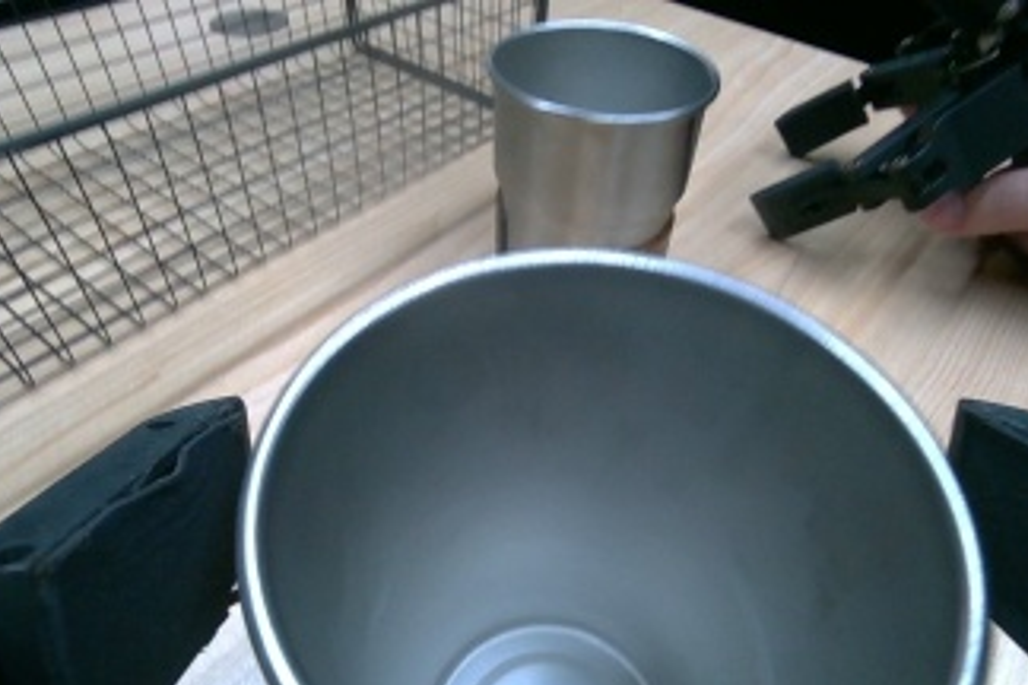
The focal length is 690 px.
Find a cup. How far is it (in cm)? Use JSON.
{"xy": [613, 524], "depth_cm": 14.8}
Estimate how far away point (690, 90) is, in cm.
24.1
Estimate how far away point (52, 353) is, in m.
0.241
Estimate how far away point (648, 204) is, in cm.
23.3
